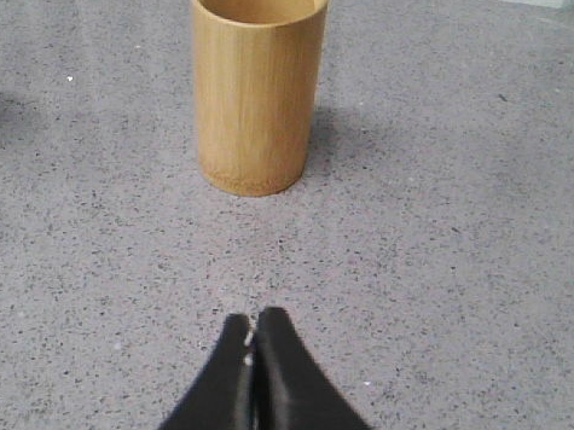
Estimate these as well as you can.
Along the viewing direction, how far away is the spot at (386, 331)? (Unit: cm) Tell me briefly. The camera is separated from the spot at (386, 331) by 34.1 cm.
How far is the spot at (386, 331) located from the spot at (324, 189)? (Unit: cm) Tell me briefly. The real-world distance between the spot at (386, 331) and the spot at (324, 189) is approximately 11.7 cm.
How far away from the viewer does the spot at (29, 74) sit? (Unit: cm) Tell me briefly. The depth of the spot at (29, 74) is 48.2 cm.
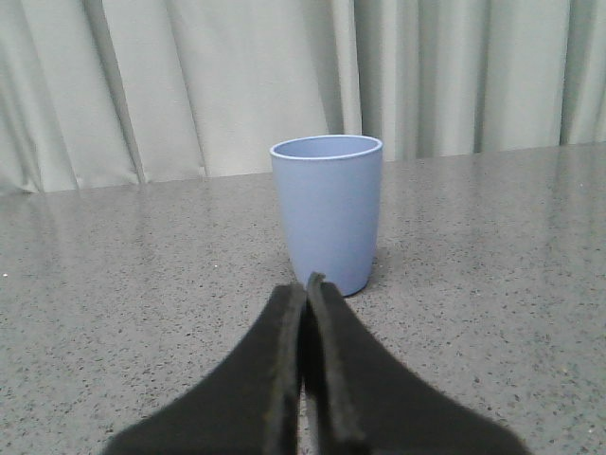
Along the viewing direction, how far away is the spot at (428, 135)? (Unit: cm) Tell me briefly. The camera is separated from the spot at (428, 135) by 73.5 cm.
How far is the spot at (215, 76) located from the spot at (73, 328)? (Unit: cm) Tell me briefly. The real-world distance between the spot at (215, 76) and the spot at (73, 328) is approximately 43.0 cm.
How far away from the viewer does the spot at (463, 201) sit? (Unit: cm) Tell me briefly. The depth of the spot at (463, 201) is 50.8 cm.
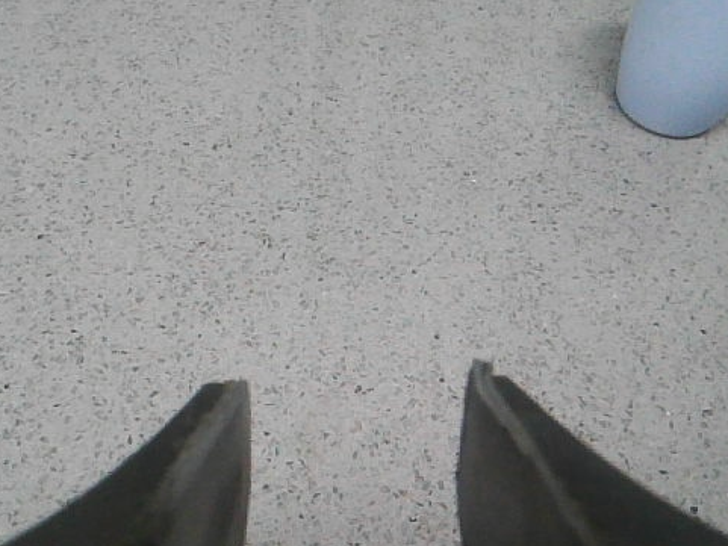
Along the viewing direction, how far away is the spot at (132, 123)? (Unit: cm) Tell me briefly. The camera is separated from the spot at (132, 123) by 36.1 cm.
How far is the spot at (477, 528) located from the spot at (397, 434)? (Unit: cm) Tell me briefly. The real-world distance between the spot at (477, 528) and the spot at (397, 434) is approximately 17.2 cm.
How far away from the viewer does the spot at (530, 170) sit? (Unit: cm) Tell me briefly. The depth of the spot at (530, 170) is 36.5 cm.
